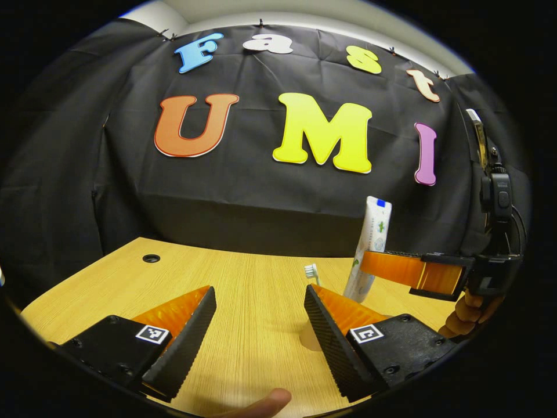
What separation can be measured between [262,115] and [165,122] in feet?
1.147

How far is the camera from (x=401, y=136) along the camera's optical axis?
1.926 ft

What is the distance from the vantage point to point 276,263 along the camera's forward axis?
1.791 ft

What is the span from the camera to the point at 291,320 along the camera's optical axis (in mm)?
294

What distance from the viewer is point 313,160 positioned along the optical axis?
1.906 feet

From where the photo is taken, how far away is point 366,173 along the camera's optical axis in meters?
0.592

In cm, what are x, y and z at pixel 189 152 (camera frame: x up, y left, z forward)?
(21.0, 28.6, 53.0)

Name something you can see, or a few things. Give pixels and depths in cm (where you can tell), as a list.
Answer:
- toothpaste [372, 241]
- wooden desk [242, 302]: 33.2 cm

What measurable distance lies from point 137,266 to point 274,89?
778 mm

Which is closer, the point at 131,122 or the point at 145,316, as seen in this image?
the point at 145,316

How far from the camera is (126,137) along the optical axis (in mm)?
446

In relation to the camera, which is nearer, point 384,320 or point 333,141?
point 384,320

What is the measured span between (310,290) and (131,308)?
0.331 metres

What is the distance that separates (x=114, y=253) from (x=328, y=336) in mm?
590

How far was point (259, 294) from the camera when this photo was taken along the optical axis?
0.372 m

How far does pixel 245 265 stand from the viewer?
500mm

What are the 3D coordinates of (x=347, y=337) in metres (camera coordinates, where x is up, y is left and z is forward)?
(-0.073, -0.038, 0.068)

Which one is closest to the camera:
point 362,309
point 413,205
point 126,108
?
point 362,309
